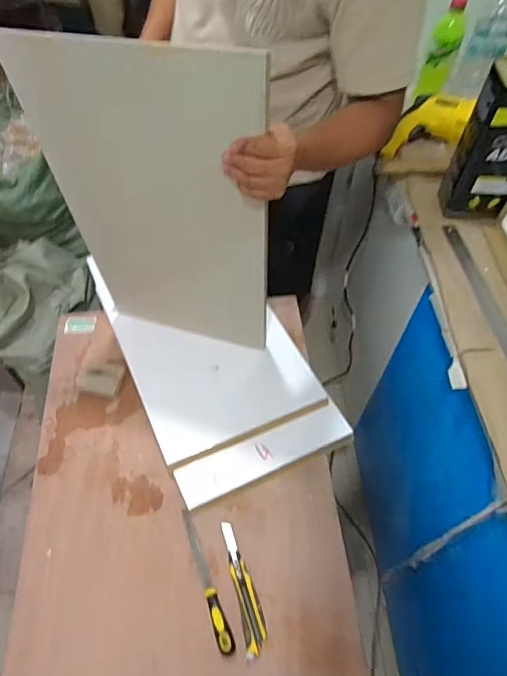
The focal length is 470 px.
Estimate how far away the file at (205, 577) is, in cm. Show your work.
Edges: (185, 509), (229, 657)
Real size ~ 27.8 cm
Size in the image = sqrt((229 - 185)**2 + (657 - 509)**2) = 154 px
Distance from the camera = focal length * real size / size in the image = 470 * 27.8 / 154 = 84.8 cm
